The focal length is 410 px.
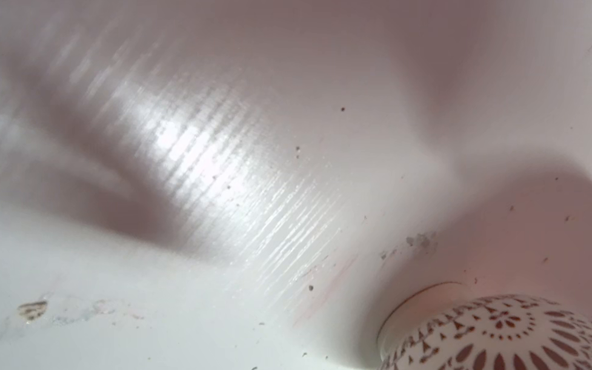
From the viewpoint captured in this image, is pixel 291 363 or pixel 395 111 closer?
pixel 395 111

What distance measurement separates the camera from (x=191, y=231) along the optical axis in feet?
0.376

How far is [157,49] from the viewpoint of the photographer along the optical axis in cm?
8.5

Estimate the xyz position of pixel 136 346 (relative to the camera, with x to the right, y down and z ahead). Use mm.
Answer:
(-48, 46, 135)

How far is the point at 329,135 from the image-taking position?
4.25 inches

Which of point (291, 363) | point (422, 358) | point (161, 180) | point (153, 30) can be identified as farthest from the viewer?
point (291, 363)

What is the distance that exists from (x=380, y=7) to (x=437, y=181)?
0.060 m

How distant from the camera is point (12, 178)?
0.308ft

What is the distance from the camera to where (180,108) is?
9.4 cm

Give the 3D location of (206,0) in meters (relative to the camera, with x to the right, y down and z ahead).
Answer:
(-0.017, -0.034, 0.082)

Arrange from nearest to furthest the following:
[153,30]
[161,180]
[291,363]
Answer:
[153,30] → [161,180] → [291,363]

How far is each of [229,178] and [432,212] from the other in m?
0.072

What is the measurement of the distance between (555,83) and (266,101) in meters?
0.093

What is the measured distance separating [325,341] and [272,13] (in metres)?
0.121

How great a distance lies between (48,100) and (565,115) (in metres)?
0.148

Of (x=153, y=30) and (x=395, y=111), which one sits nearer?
(x=153, y=30)

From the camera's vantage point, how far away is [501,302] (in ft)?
0.434

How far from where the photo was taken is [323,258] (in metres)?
0.135

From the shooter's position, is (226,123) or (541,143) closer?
(226,123)

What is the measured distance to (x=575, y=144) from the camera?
139mm

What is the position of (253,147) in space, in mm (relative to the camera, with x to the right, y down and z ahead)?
(-10, -9, 104)

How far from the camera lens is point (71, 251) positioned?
0.108 metres

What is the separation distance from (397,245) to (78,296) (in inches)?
3.80
